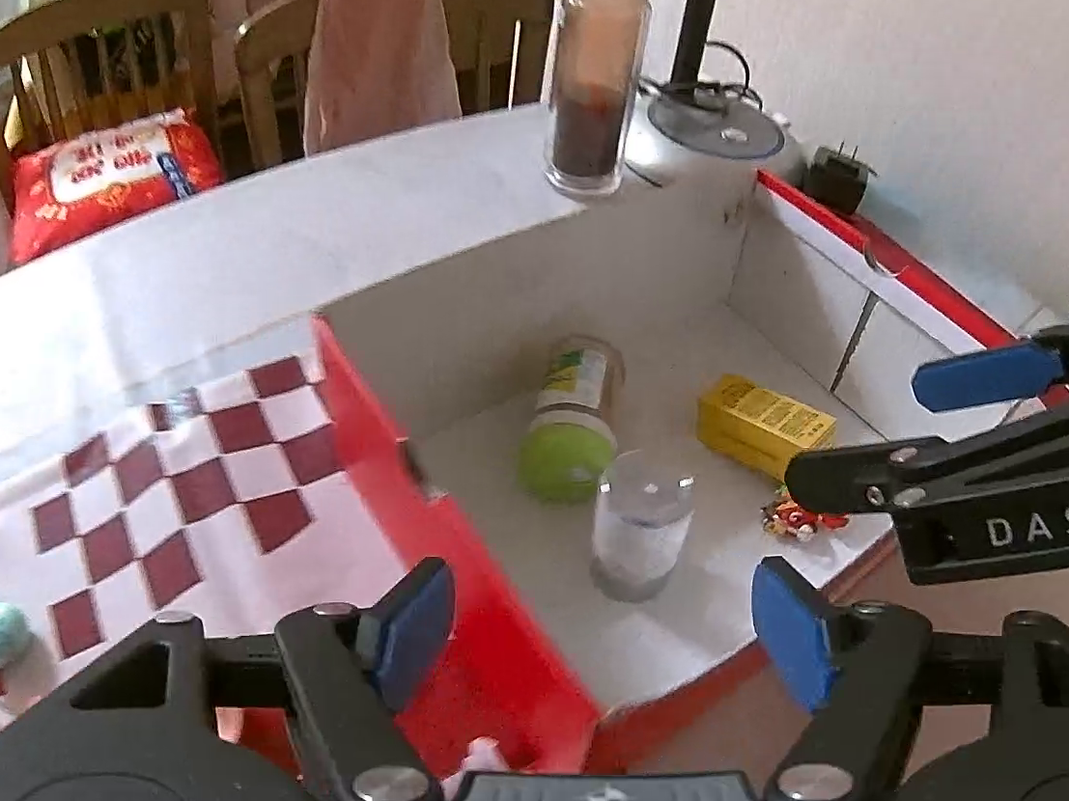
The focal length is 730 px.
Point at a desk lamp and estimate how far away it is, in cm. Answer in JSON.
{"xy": [713, 132], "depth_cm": 60.1}
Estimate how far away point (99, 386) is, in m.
0.366
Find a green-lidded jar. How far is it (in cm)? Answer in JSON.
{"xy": [570, 418], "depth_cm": 34.0}
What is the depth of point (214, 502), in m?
0.321
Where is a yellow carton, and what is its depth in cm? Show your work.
Position in the image: (762, 423)
Edges: (746, 467), (779, 394)
Apparent span = √((779 − 746)² + (467 − 394)²) = 80 px
True span ≈ 4.2 cm
Distance = focal length × true span ÷ apparent span = 730 × 4.2 ÷ 80 = 38.3 cm
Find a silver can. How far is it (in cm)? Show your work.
Position in the image: (644, 523)
Edges: (593, 521), (688, 532)
Apparent span = √((688 − 593)² + (532 − 521)²) = 96 px
True span ≈ 3.9 cm
Distance = focal length × true span ÷ apparent span = 730 × 3.9 ÷ 96 = 29.7 cm
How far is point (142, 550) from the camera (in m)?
0.302
